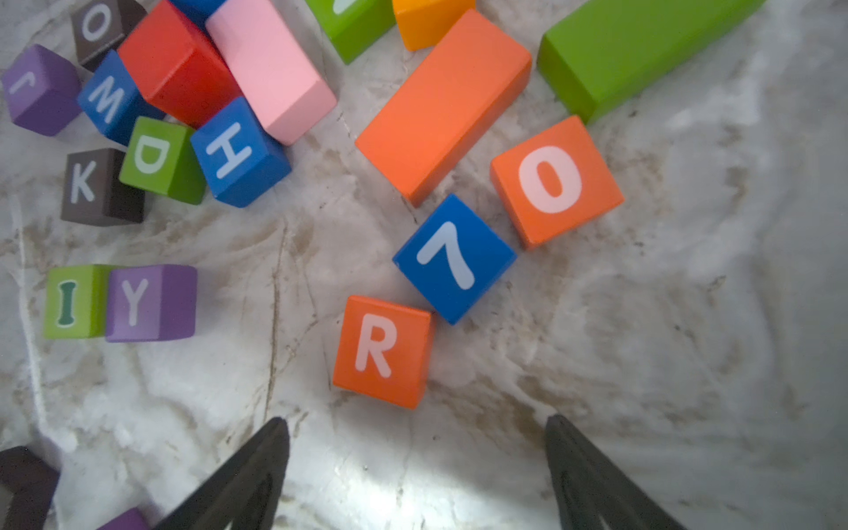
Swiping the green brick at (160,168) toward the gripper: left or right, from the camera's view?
right

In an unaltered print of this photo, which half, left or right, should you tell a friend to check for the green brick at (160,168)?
left

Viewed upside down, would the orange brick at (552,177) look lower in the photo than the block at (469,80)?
no

